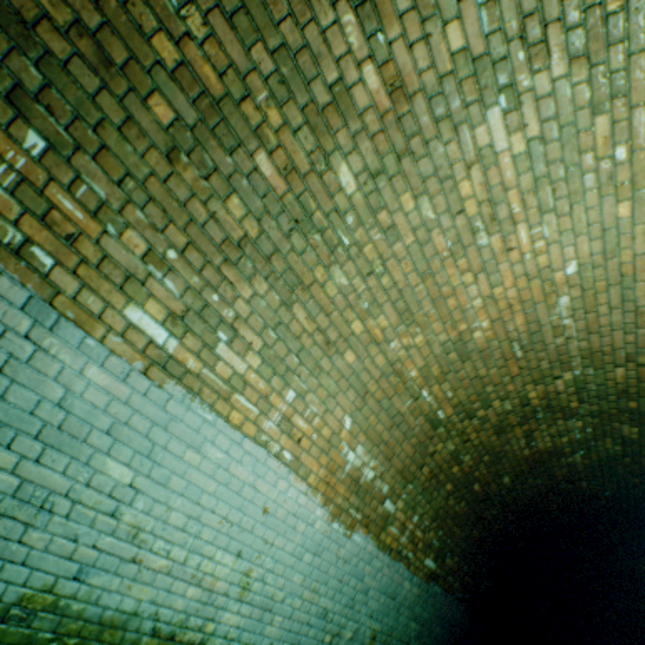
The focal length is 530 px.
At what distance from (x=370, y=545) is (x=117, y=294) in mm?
3650

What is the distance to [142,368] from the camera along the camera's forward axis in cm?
288

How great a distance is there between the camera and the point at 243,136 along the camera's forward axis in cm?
300

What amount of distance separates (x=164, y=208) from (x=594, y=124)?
2559 mm

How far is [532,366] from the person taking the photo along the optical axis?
5.28 metres

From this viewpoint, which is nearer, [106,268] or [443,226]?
[106,268]

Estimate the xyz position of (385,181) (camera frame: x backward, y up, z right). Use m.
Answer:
(-3.55, 0.86, 0.39)

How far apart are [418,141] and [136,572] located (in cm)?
309

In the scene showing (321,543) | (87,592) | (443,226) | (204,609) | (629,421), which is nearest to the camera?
(87,592)

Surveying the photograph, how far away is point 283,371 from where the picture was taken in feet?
12.2

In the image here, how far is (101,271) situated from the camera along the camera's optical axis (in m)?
2.64

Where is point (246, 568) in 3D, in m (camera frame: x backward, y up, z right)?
(-3.70, -1.82, -0.57)

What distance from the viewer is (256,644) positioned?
3.88 metres

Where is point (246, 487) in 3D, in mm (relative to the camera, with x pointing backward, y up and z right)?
(-3606, -1167, -539)

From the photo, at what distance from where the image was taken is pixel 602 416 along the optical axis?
6.03 metres

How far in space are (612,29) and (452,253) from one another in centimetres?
156

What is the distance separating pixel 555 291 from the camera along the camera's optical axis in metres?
4.53

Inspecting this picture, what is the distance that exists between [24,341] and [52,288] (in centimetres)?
27

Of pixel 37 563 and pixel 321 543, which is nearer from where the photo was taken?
pixel 37 563

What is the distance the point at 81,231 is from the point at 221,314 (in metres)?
0.94

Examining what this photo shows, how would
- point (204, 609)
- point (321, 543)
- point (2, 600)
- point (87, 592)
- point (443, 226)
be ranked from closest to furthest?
point (2, 600)
point (87, 592)
point (204, 609)
point (443, 226)
point (321, 543)

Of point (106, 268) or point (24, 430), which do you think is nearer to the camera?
point (24, 430)

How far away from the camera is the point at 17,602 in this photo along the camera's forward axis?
2.43m
